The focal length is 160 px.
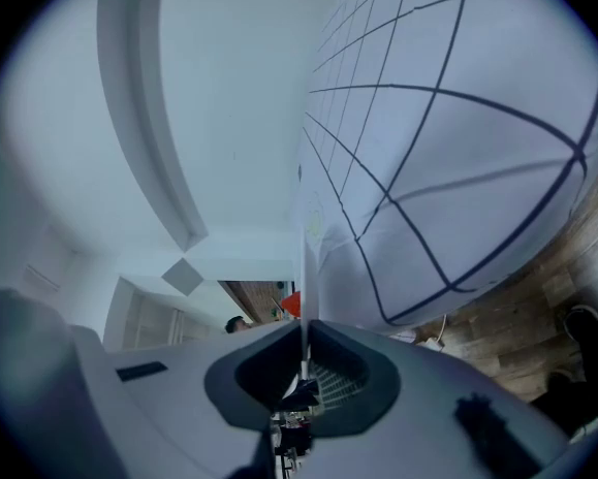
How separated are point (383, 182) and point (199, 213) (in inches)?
40.42

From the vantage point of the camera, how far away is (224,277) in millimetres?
1191

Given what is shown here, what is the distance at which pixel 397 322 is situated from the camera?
0.080m

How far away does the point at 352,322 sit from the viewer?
12.5 centimetres

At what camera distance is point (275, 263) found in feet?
3.405

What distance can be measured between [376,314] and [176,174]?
0.956 meters

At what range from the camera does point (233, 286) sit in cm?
182.1

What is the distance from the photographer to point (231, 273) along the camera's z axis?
1129 mm

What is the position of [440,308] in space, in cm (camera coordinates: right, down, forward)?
(6.8, 3.3, 5.5)

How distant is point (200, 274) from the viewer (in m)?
1.124

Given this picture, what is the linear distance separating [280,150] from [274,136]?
0.210 feet

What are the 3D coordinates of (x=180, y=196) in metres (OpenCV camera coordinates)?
(-0.672, -0.242, 0.757)

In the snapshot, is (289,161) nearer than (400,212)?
No

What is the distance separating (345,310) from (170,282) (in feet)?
4.042

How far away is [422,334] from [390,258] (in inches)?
40.12

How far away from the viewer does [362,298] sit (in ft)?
0.373

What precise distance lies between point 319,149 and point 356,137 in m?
0.147

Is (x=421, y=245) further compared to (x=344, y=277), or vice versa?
(x=344, y=277)

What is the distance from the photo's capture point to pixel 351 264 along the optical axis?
5.29 inches

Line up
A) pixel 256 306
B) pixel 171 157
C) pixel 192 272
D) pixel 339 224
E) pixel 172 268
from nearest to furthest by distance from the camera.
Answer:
pixel 339 224, pixel 171 157, pixel 172 268, pixel 192 272, pixel 256 306

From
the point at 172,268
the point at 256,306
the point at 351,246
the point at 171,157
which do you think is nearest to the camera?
the point at 351,246

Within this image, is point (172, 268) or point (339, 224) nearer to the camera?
point (339, 224)

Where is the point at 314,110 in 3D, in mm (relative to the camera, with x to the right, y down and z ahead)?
(31, -291, 295)
